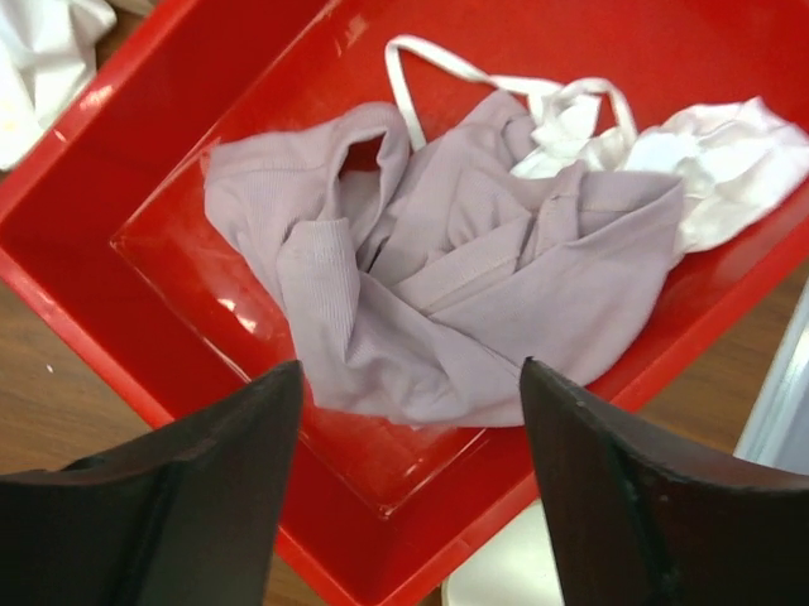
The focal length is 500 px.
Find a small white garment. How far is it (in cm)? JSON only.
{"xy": [48, 37], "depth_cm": 27.5}
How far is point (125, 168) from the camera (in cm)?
27.4
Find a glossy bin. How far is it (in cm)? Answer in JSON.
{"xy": [110, 251], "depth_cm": 30.7}
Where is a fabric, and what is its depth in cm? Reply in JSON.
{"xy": [427, 270], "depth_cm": 23.6}
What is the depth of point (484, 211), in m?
0.237
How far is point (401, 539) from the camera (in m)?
0.284
